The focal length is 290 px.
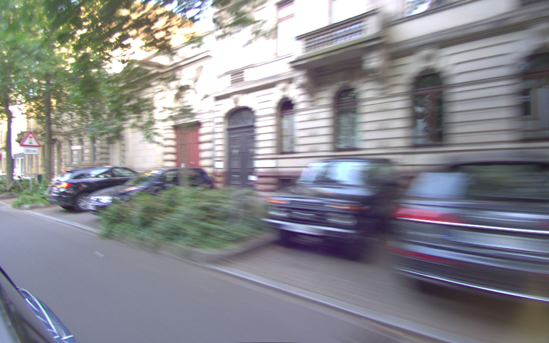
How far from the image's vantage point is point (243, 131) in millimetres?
13225

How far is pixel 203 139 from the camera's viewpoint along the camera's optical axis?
14.3 m

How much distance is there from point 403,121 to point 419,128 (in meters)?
0.70

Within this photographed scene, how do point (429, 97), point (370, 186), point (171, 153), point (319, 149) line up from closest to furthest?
point (370, 186), point (429, 97), point (319, 149), point (171, 153)

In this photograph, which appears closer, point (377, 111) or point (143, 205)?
point (143, 205)

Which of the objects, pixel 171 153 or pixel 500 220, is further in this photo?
pixel 171 153

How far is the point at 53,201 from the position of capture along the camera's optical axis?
10.1 metres

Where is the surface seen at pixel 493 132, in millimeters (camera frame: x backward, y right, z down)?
(-7421, 5801, -957)

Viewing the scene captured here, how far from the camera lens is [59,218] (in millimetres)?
9316

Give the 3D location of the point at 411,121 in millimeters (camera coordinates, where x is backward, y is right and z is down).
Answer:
(-8869, 4403, -1486)

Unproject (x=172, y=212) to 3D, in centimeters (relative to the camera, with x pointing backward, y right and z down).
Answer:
(-785, -270, 113)

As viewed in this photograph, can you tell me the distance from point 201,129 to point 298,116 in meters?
5.40

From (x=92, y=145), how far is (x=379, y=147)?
23.3 metres

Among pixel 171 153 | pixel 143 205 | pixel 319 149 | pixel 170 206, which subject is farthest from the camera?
pixel 171 153

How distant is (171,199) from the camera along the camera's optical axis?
24.7 ft

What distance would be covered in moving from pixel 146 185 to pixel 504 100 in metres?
10.0

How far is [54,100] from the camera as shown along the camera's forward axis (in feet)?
46.8

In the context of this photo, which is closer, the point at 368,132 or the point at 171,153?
the point at 368,132

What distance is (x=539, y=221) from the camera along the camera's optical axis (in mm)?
2199

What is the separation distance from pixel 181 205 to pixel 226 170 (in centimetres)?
668

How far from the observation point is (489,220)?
2407 millimetres

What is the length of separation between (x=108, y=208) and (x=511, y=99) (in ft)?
33.4

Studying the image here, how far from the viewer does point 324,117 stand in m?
10.3
